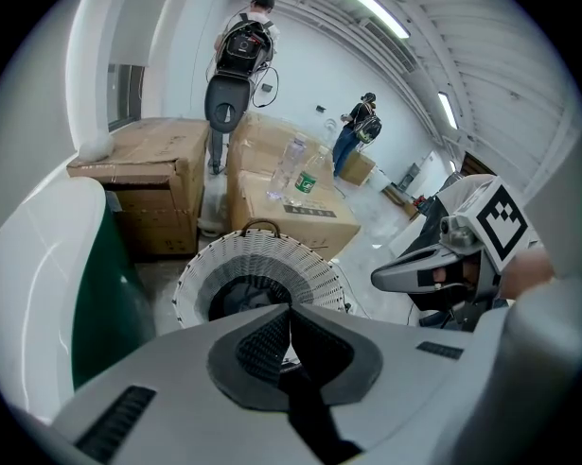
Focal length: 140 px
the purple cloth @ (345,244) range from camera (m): Not visible
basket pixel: (316,267)
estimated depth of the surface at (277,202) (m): 0.495
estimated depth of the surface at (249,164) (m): 0.574
